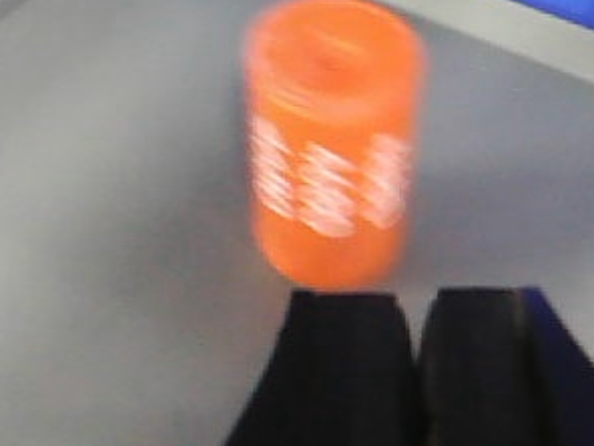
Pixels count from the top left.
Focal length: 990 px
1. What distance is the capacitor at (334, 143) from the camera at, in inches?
10.0 inches
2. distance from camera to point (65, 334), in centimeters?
30.3 centimeters
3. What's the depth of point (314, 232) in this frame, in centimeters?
28.2 centimeters
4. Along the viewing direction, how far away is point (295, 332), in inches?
4.2 inches
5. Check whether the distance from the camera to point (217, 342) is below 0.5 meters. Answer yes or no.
Yes
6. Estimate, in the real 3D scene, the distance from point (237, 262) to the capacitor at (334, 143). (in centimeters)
7.7 centimeters
